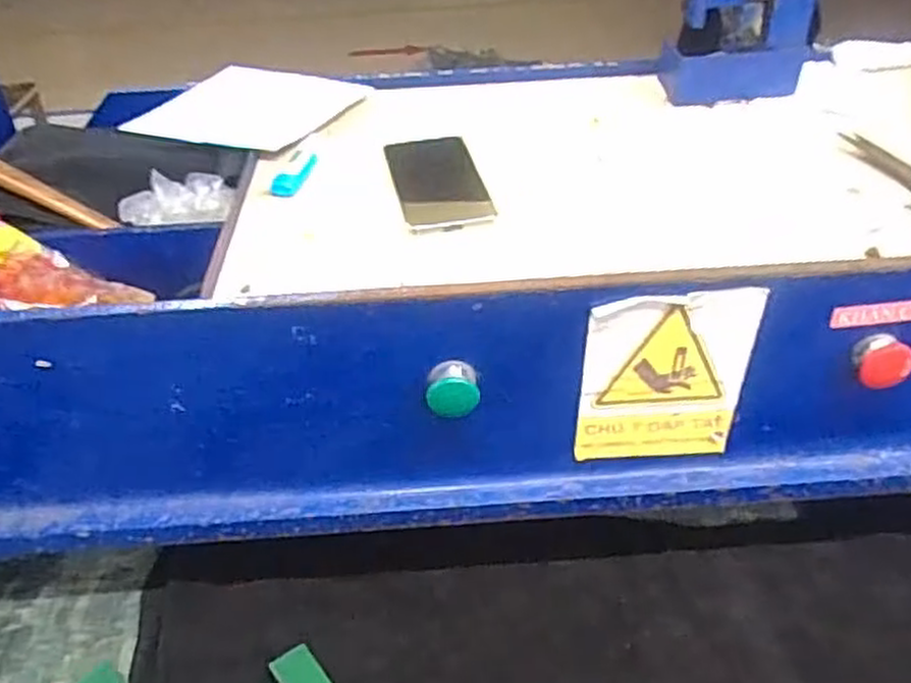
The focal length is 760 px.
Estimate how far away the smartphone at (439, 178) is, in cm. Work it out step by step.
Edge pixels: (426, 139), (454, 228)
Physical size across the line of sight ≈ 8.1 cm
Size in the image = √((454 - 426)² + (228 - 139)²) = 93 px
Distance = focal length × physical size / size in the image = 760 × 8.1 / 93 = 66.2 cm
